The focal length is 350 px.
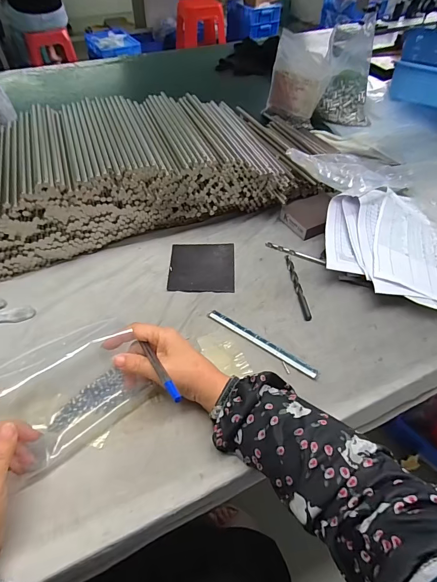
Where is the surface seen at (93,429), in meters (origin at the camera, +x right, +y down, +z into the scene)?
(-0.135, 0.150, 0.376)

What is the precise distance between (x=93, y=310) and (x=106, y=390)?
0.415ft

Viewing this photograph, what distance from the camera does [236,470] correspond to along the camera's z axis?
1.147 ft

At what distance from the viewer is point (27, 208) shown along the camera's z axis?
443 millimetres

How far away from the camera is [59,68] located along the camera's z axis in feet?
3.318

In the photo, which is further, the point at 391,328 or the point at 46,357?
the point at 391,328

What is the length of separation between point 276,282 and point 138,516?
1.105 ft

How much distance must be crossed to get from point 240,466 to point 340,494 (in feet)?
0.333

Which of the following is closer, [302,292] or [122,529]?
[122,529]

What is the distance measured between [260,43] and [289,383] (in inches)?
45.29

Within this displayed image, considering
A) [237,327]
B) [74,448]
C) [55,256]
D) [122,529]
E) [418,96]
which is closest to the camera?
[122,529]

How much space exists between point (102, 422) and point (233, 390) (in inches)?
5.98

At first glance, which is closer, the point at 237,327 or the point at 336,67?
the point at 237,327

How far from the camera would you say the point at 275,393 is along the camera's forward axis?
0.366 m

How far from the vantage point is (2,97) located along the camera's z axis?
2.411 feet

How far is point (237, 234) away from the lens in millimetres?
586

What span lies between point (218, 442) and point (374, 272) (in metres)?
0.313

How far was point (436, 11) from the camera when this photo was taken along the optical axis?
1076mm

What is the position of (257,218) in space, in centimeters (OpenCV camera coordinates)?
(6.9, -12.8, 61.3)

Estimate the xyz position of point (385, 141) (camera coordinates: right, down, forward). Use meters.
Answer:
(0.372, -0.334, 0.776)

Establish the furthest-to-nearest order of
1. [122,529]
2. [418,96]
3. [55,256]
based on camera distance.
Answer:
[418,96]
[55,256]
[122,529]

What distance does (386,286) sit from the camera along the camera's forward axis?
0.469 meters

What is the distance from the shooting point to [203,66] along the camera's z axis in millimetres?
1055
